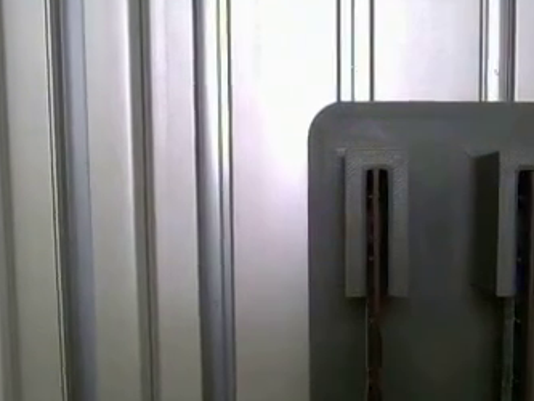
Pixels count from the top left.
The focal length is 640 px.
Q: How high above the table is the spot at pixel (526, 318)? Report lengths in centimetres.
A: about 2.4 cm
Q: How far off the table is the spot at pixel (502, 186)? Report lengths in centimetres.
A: about 2.4 cm
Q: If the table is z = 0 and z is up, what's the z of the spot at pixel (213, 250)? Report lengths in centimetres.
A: about 0.0 cm
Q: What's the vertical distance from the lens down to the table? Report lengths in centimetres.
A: about 17.5 cm
